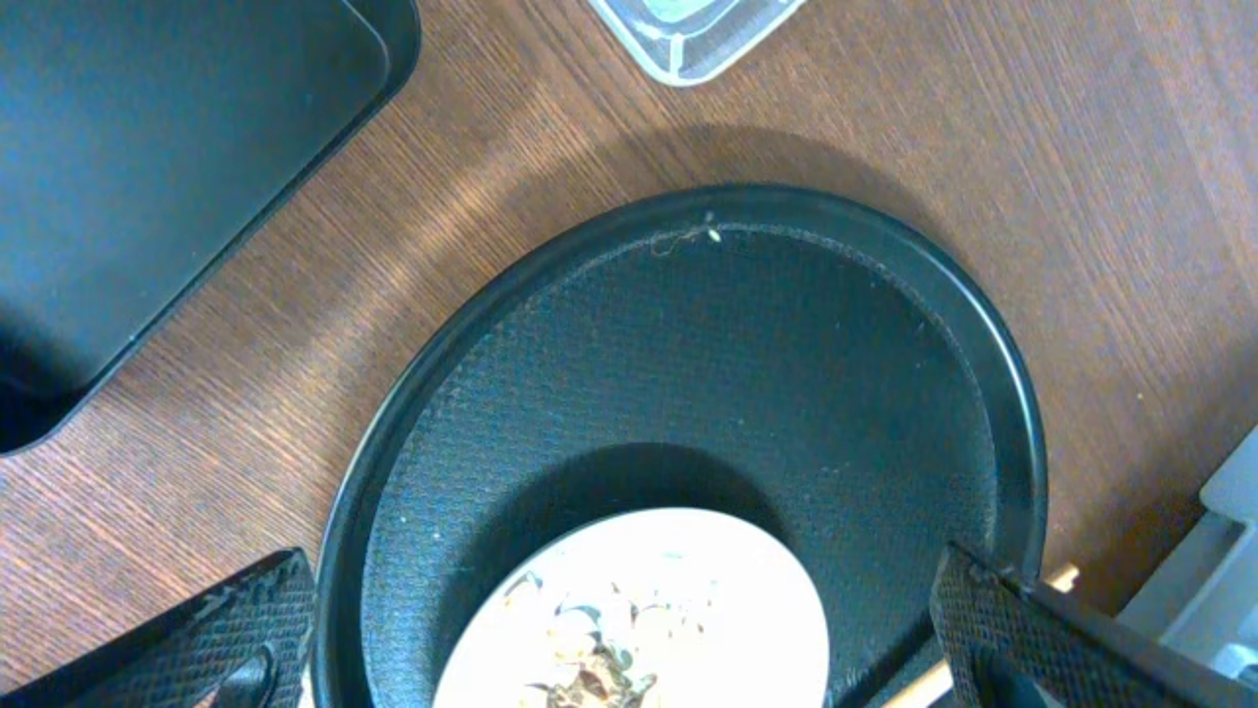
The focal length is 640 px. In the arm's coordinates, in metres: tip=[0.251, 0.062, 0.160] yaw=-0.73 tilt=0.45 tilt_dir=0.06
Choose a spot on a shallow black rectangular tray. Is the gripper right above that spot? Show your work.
Shallow black rectangular tray: pixel (181, 105)
Where the gripper would land: (490, 379)
Gap right in the image ≈ -0.099 m
Gap up in the image ≈ 0.098 m
Image right, in the arm's axes = (cos(yaw), sin(yaw)) = (cos(-0.73), sin(-0.73)) = (0.745, -0.667)
Image up, in the arm's axes = (-sin(yaw), cos(yaw)) = (0.667, 0.745)
Move = gap right × image right + gap up × image up = -0.099 × (0.745, -0.667) + 0.098 × (0.667, 0.745) = (-0.008, 0.139) m
New position = tip + move = (0.251, 0.062) + (-0.008, 0.139) = (0.243, 0.201) m
Distance to move = √((-0.008)² + 0.139²) = 0.139 m
Lined up (within 0.02 m)? 0.139 ≥ 0.02, so no
